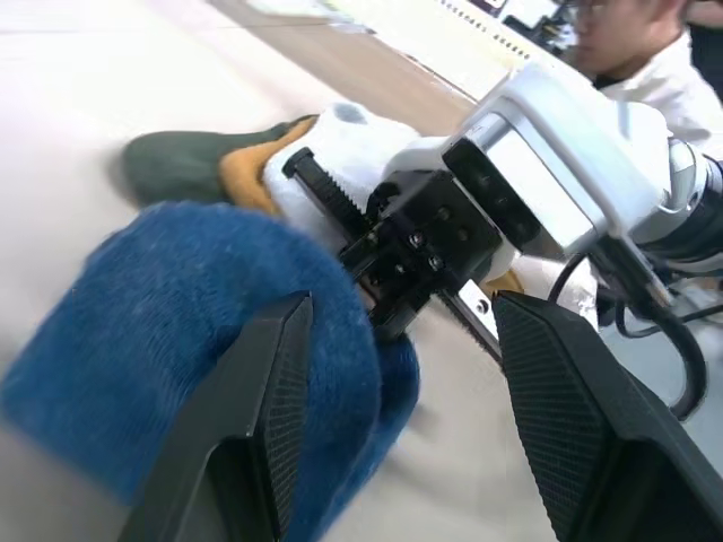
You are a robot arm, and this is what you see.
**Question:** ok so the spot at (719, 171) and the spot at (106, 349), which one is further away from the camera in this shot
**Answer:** The spot at (719, 171) is deeper.

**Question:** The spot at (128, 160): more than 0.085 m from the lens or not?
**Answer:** yes

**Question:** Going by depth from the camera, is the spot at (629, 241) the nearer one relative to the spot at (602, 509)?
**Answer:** no

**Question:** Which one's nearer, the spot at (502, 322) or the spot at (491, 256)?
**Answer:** The spot at (502, 322), it seems.

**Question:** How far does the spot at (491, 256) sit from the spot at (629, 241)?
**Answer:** approx 0.045 m

